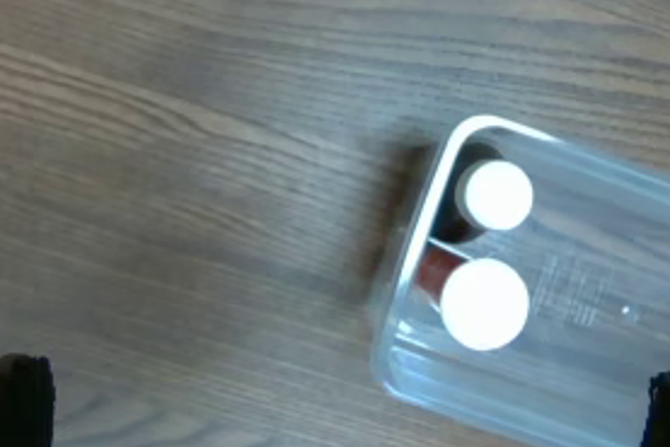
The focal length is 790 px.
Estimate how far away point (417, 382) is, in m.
0.436
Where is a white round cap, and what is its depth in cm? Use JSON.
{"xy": [484, 300], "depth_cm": 30.0}
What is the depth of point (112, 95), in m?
0.422
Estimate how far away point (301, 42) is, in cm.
43.8
